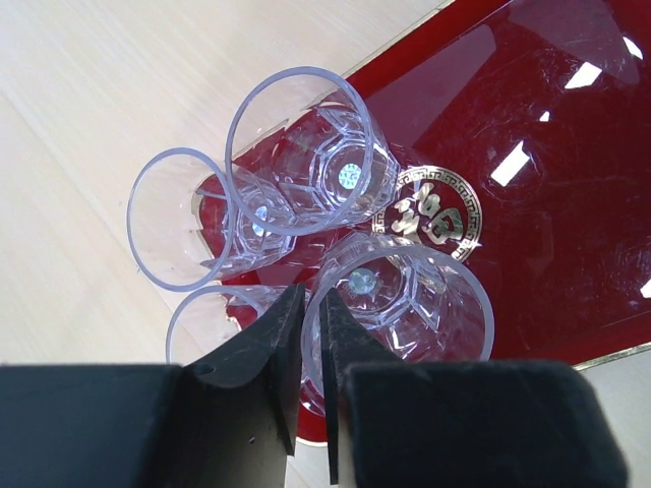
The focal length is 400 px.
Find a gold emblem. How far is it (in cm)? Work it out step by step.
Pixel: (432, 193)
Edges: (399, 197), (481, 224)
Apparent size = √((481 − 399)² + (224 − 197)²) = 86 px
Actual size ≈ 4.2 cm
Distance = focal length × actual size / apparent size = 400 × 4.2 / 86 = 19.5 cm
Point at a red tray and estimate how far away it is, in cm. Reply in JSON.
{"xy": [521, 109], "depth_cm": 18.1}
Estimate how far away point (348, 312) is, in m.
0.114
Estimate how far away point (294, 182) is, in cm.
22.4
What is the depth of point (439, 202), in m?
0.198
